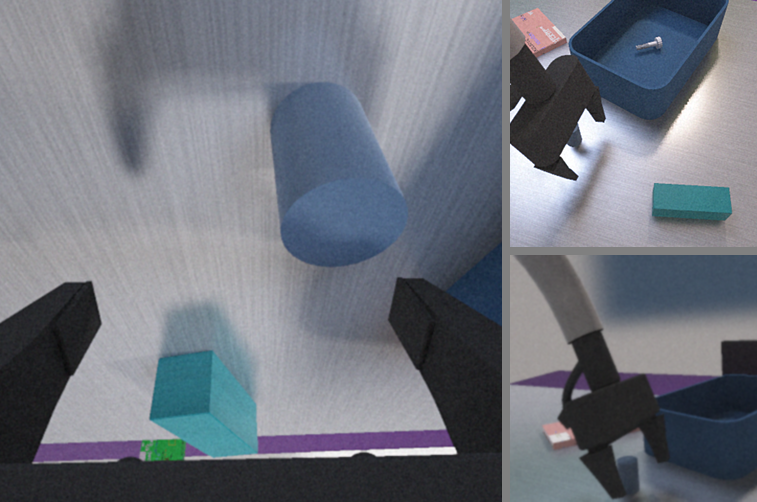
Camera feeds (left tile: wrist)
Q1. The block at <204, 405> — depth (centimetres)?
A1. 21.1

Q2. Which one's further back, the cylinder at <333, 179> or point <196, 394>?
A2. point <196, 394>

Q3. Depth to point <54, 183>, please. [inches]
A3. 5.1

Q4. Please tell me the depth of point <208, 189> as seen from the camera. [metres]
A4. 0.133

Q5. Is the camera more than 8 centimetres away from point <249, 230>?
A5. yes

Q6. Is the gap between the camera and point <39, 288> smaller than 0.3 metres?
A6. yes

